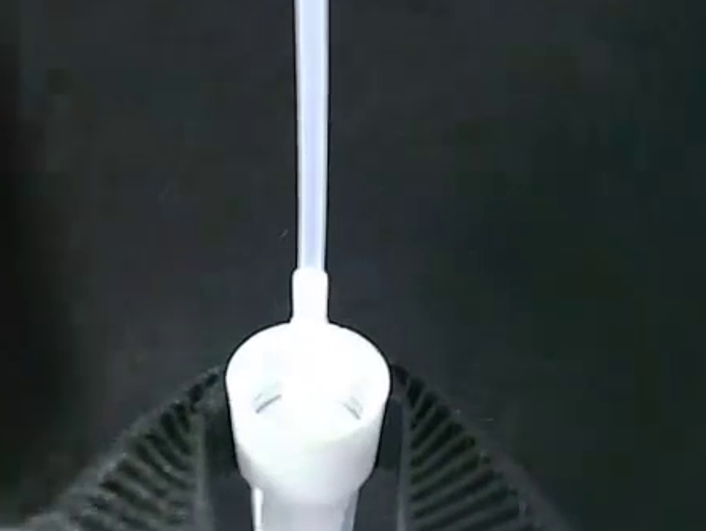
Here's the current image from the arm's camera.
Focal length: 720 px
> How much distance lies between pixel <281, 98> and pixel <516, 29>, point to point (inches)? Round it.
3
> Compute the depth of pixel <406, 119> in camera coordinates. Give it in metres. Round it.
0.23
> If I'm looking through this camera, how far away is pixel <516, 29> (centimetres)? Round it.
23
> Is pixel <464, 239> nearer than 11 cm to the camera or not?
no
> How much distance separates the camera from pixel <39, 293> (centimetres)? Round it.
22
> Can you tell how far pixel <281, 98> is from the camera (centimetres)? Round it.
23
